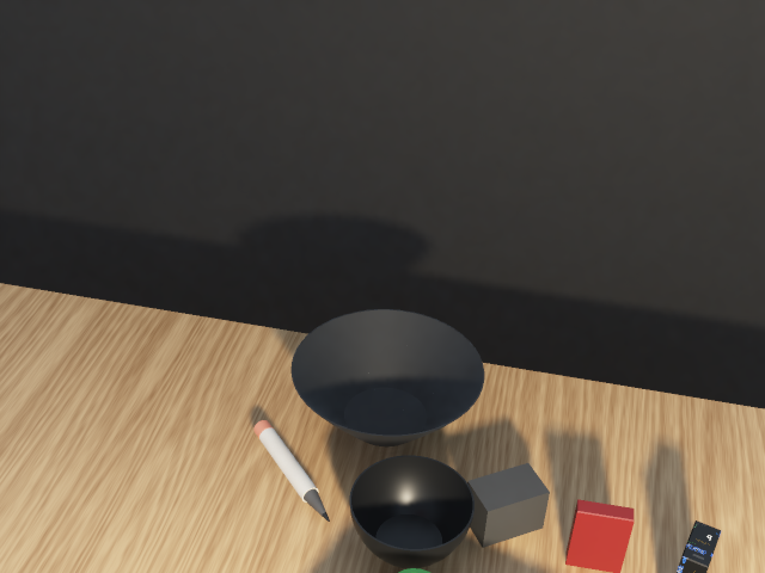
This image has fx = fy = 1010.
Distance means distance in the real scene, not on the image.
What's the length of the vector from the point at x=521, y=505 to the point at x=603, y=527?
61 mm

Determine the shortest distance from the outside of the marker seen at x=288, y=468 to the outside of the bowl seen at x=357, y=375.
39 mm

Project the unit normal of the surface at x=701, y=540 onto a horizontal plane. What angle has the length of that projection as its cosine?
90°

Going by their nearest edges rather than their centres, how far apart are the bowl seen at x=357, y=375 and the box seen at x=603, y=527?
112 mm

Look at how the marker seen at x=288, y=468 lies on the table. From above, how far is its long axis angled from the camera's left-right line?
59°

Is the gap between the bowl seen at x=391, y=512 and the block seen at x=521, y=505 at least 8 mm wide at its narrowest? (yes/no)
no

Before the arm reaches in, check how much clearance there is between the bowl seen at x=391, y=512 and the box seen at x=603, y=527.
71 mm

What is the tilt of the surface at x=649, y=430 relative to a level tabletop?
0°

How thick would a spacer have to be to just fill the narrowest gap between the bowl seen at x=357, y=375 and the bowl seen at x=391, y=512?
14 mm

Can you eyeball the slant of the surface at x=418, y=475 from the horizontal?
71°

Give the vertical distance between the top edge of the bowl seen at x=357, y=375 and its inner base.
53 mm

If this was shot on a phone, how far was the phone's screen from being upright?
36°

